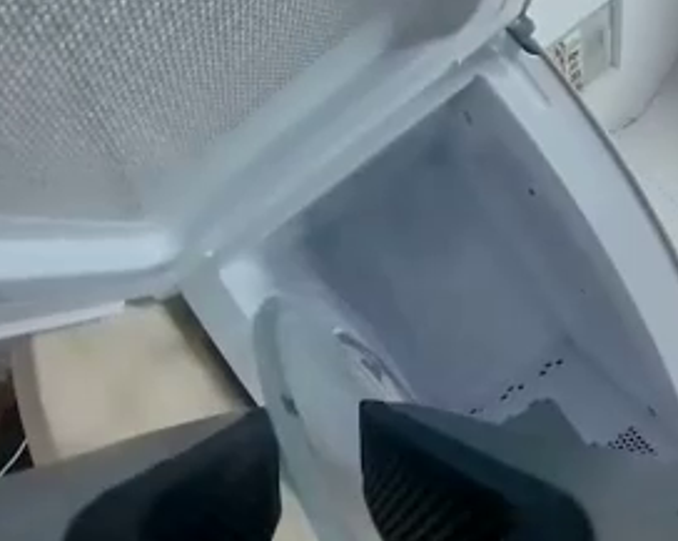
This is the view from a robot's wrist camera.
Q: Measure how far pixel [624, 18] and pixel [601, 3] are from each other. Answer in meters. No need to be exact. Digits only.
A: 0.23
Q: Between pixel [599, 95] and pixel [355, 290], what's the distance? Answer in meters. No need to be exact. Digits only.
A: 1.93
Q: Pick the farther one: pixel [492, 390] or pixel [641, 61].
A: pixel [641, 61]
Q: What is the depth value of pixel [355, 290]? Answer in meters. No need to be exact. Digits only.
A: 0.44
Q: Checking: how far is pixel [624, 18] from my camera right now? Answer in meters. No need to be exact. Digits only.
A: 1.22
